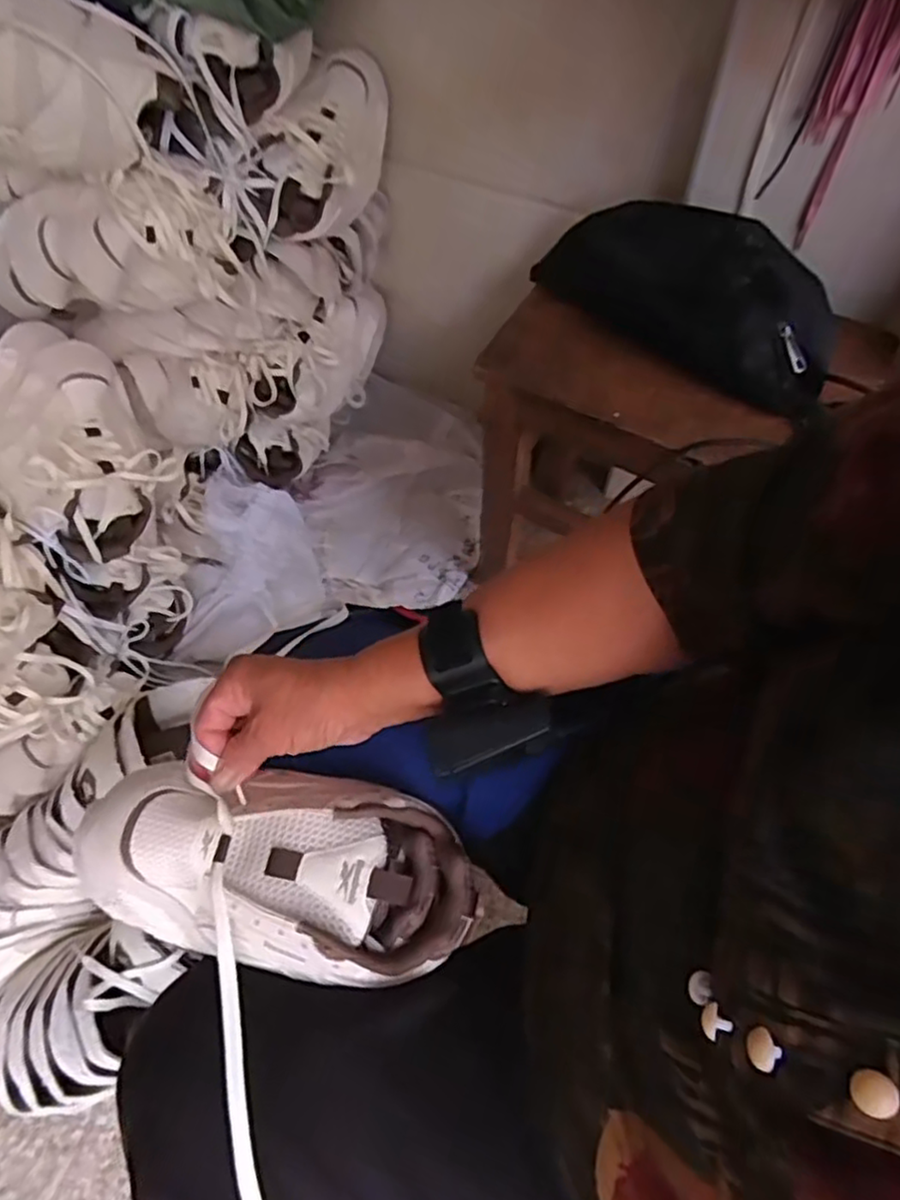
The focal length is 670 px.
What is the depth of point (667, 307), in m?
0.579
